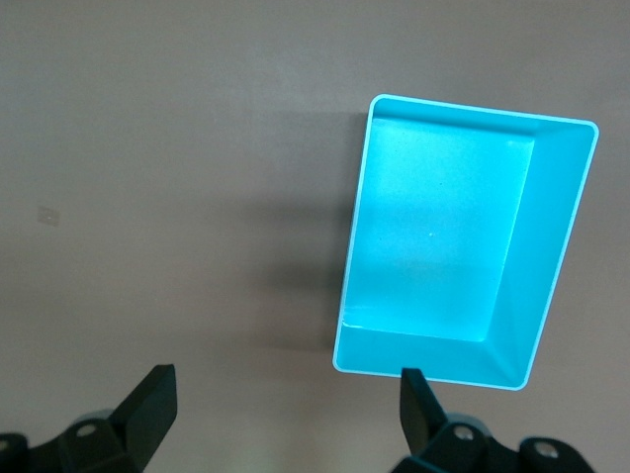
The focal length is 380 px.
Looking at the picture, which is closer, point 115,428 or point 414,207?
point 115,428

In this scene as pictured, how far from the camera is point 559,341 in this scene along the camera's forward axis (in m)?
0.56

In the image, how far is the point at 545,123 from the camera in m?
0.41

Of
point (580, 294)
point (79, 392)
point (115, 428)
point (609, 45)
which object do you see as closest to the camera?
point (115, 428)

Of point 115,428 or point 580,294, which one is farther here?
point 580,294

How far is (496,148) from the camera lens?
495 mm

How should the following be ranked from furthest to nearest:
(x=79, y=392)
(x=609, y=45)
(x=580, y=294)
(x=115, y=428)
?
(x=79, y=392) > (x=580, y=294) > (x=609, y=45) > (x=115, y=428)

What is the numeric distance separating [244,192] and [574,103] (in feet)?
1.45

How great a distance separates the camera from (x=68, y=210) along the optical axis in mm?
524

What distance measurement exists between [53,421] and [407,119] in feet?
2.29

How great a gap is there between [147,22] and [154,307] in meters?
0.38

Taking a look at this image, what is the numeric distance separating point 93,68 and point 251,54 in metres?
0.20

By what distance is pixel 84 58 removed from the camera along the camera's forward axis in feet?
1.58

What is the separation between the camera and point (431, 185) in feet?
1.67

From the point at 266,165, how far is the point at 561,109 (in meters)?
0.39

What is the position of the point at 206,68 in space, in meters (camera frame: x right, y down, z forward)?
(-0.137, -0.211, 0.481)

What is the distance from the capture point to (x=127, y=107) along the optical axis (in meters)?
0.49

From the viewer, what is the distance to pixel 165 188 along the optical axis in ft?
1.69

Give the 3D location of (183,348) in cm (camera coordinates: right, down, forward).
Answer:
(-19.5, 16.7, 56.8)

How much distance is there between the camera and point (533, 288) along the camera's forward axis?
1.515ft

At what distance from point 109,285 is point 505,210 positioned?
564mm

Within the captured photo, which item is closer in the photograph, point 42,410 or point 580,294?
point 580,294

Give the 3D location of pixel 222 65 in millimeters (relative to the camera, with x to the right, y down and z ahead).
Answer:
(-117, -215, 481)
